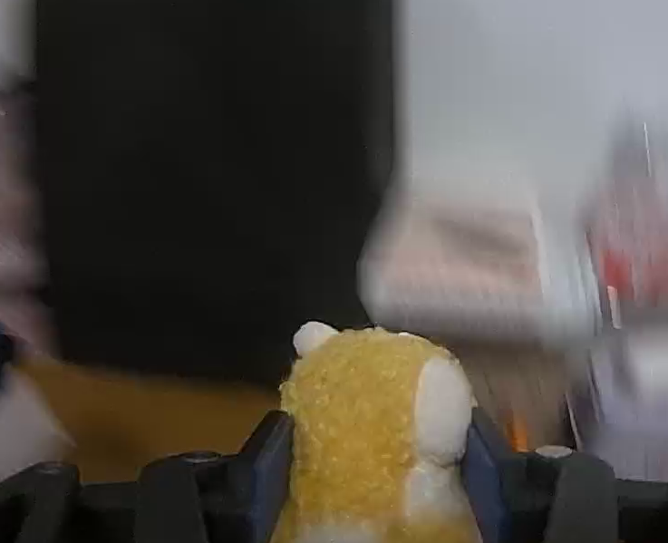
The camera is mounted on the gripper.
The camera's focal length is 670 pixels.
Question: How far does the camera sit from pixel <508, 518>? (in centimeters)
Answer: 8.8 cm

Question: Depth check: is pixel <357, 219> in front of pixel <515, 500> from the camera's point of view? Answer yes or no.
Answer: no

Question: Please tell me the depth of pixel <454, 47> as seen from the camera. (in centimeters)
Answer: 42.9 cm

Question: Is pixel <558, 232> at less than 20 cm from the camera? Answer yes or no.
Answer: no

Question: Estimate the camera's range to pixel <129, 520>. (in centimeters)
Answer: 8.4 cm

Question: Find the distance between pixel <111, 333> and the camera. (in centimeters)
Answer: 45.8 cm

Question: need distance pixel <357, 219> to pixel <515, 500>
(in centimeters)
Answer: 29.2 cm

